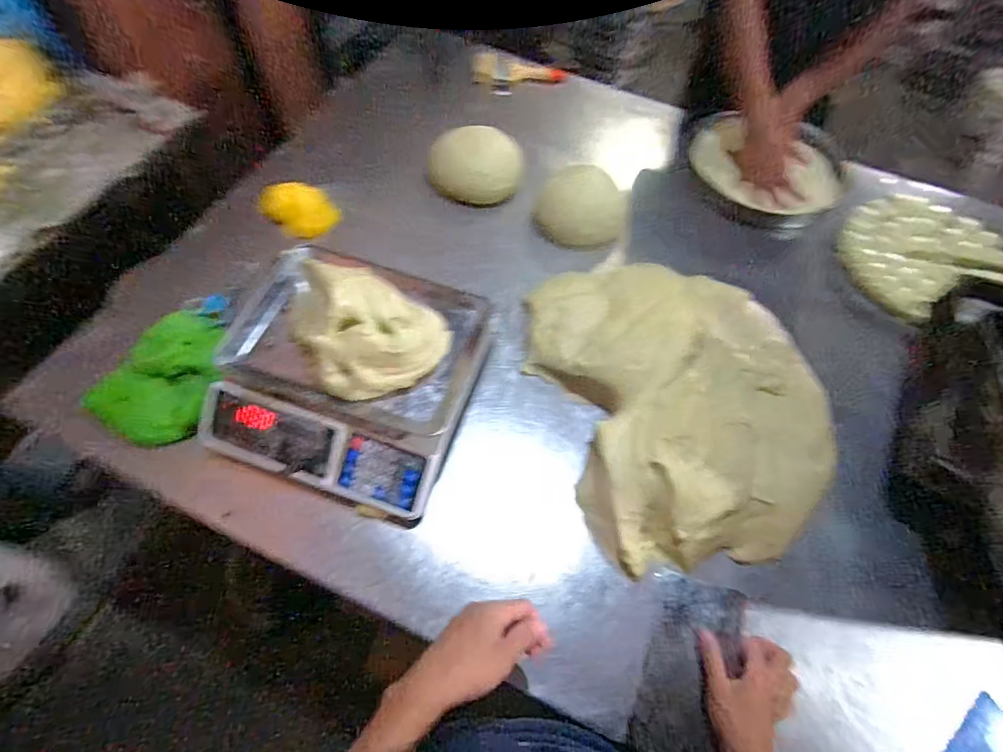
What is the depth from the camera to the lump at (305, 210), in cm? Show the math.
Edge pixels: (259, 210), (340, 211)
Physical size across the view ~ 15.7 cm
Size in the image = sqrt((340 - 259)**2 + (211 - 210)**2) = 81 px
Focal length ~ 490 px
Depth = focal length * physical size / size in the image = 490 * 15.7 / 81 = 95.0 cm
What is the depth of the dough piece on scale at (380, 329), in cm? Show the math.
Edge pixels: (289, 331), (452, 332)
Physical size across the view ~ 22.0 cm
Size in the image = sqrt((452 - 289)**2 + (332 - 331)**2) = 163 px
Depth = focal length * physical size / size in the image = 490 * 22.0 / 163 = 66.1 cm
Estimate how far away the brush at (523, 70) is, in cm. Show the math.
Edge pixels: (473, 74), (566, 73)
Physical size across the view ~ 21.5 cm
Size in the image = sqrt((566 - 473)**2 + (74 - 73)**2) = 93 px
Depth = focal length * physical size / size in the image = 490 * 21.5 / 93 = 113.3 cm
